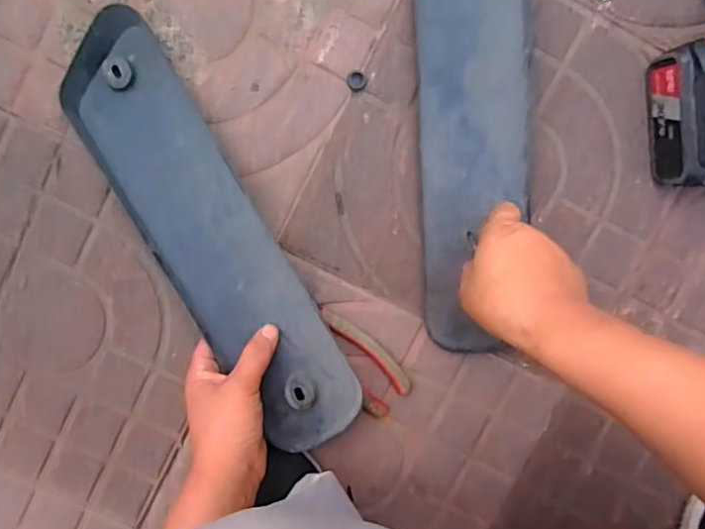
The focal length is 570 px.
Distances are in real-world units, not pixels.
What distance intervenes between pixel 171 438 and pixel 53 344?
134 mm

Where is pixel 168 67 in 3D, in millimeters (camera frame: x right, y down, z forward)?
(-153, -163, 465)

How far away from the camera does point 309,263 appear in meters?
0.503

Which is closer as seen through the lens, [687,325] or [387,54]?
[387,54]

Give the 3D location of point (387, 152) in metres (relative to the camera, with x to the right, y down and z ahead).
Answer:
(0.029, -0.096, 0.494)

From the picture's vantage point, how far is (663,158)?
0.504m

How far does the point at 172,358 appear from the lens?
50.1cm

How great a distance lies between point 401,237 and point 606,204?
7.28 inches

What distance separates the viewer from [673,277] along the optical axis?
21.26 inches

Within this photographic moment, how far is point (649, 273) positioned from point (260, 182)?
357 millimetres

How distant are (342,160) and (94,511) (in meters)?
0.393

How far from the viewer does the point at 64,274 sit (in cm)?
47.9

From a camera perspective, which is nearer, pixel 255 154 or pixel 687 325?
pixel 255 154

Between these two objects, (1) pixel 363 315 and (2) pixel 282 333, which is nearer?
(2) pixel 282 333

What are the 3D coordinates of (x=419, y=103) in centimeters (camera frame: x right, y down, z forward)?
(5.6, -13.6, 48.9)

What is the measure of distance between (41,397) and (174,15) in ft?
1.152

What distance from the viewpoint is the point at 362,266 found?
508 millimetres

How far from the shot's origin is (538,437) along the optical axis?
1.811 feet

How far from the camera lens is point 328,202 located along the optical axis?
497 mm

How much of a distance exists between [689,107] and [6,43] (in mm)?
549

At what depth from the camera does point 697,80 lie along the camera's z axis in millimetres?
460
